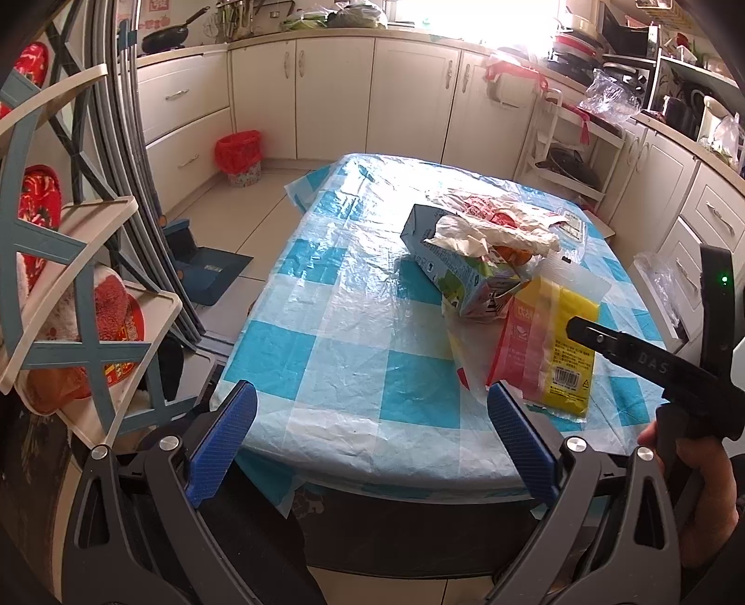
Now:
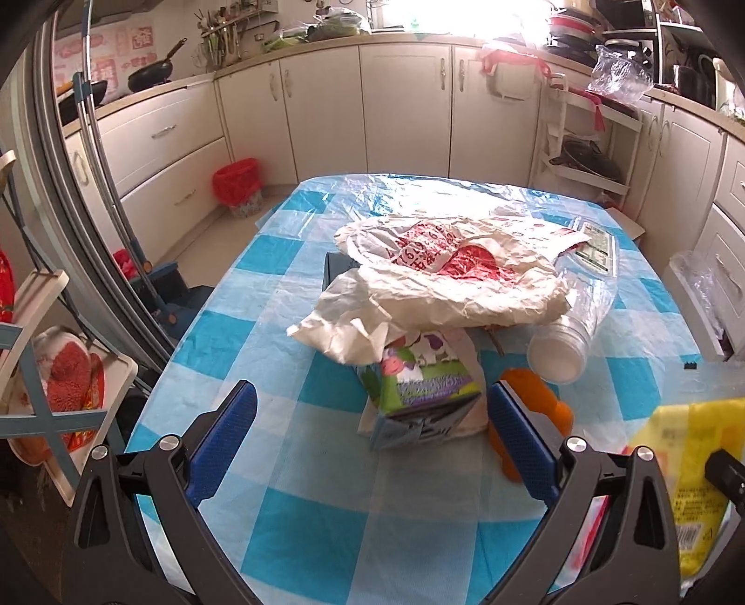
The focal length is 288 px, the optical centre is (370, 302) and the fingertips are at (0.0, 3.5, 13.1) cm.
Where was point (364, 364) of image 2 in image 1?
[478, 256]
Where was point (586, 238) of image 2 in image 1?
[566, 220]
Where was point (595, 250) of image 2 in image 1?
[571, 227]
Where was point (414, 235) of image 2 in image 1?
[471, 202]
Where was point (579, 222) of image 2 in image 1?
[561, 210]
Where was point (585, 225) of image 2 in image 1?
[565, 213]
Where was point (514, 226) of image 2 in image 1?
[520, 206]
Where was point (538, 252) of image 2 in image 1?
[538, 221]
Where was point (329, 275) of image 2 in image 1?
[416, 219]
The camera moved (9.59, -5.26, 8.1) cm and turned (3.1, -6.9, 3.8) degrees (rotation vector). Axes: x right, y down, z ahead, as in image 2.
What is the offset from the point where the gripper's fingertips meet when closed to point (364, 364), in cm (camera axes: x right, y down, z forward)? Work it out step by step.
In image 1: (478, 256)
Lens distortion: small
Without the rotation = (478, 256) rotated by (-3.1, 6.9, -3.8) degrees = (516, 261)
Disparity in x = 516 - 364 = 152 px
Pixels from centre = 516 - 370 = 146 px
Depth = (focal length * move right - pixels from centre * move ahead) / disparity = (288 * 9.59 - 146 * 8.1) / 152 = (2761.92 - 1182.6) / 152 = 1579.32 / 152 = 10.4 cm
Right of the camera = (x - centre x) * depth / focal length = (364 - 370) * 10.4 / 288 = -0.2 cm
Down from the camera = (y - centre y) * depth / focal length = (364 - 302) * 10.4 / 288 = 2.2 cm
Offset = (right, down, depth) - fingertips = (-0.2, 2.2, 10.4) - (0.0, 3.5, 13.1) = (-0.2, -1.3, -2.7) cm
Between the fingers? no
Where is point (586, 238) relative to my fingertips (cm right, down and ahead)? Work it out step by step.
In image 1: (566, 220)
Lens distortion: too large to triangulate
Estimated depth ≈ 17.1 cm
Right of the camera ≈ 16.7 cm
Down from the camera ≈ -4.9 cm
Offset = (right, down, depth) - fingertips = (16.7, -4.9, 17.1) - (0.0, 3.5, 13.1) = (16.7, -8.4, 4.0) cm
Between the fingers? no
